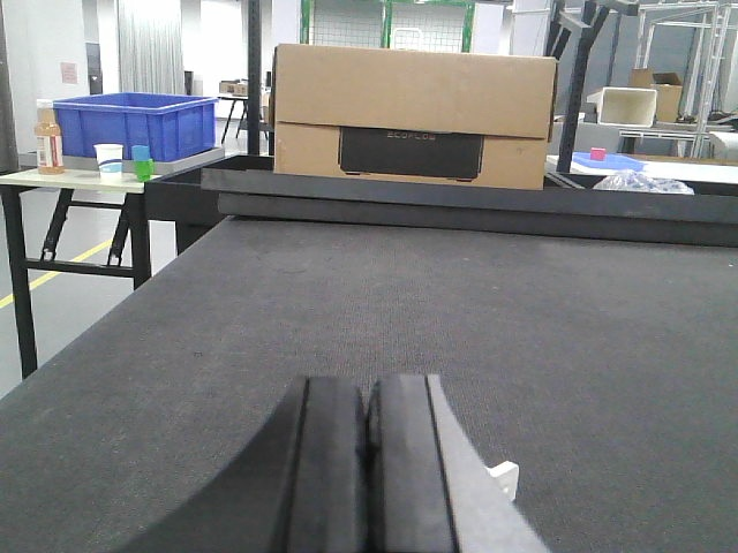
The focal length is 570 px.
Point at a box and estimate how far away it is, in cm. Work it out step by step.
Location: (381, 114)
Endpoints: (275, 108), (550, 124)
Size in the image = √((550 - 275)² + (124 - 108)²) = 275 px
Actual size ≈ 46.4 cm
Depth = focal length × actual size / size in the image = 570 × 46.4 / 275 = 96.2 cm
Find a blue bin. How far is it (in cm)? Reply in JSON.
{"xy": [175, 126], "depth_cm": 162.3}
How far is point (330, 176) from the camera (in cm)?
95.0
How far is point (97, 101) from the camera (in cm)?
176.3
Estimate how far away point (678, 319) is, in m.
0.641
